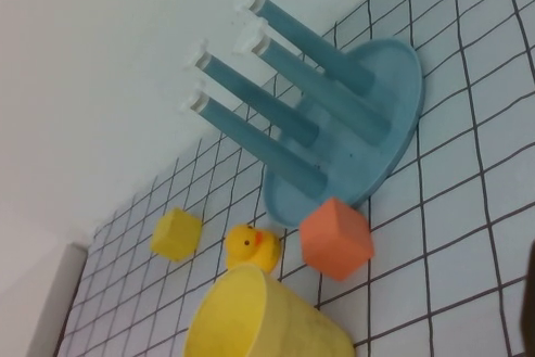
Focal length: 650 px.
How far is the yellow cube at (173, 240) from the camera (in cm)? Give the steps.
True size ≈ 4.6 cm
Edge pixels: (166, 256), (188, 213)
Apparent size = sqrt((188 - 166)^2 + (256 - 213)^2) = 48 px
Depth = focal length * true size / apparent size = 650 * 4.6 / 48 = 62.3 cm
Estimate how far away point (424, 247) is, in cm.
39.4
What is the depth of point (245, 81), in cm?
51.6
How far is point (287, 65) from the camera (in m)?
0.438
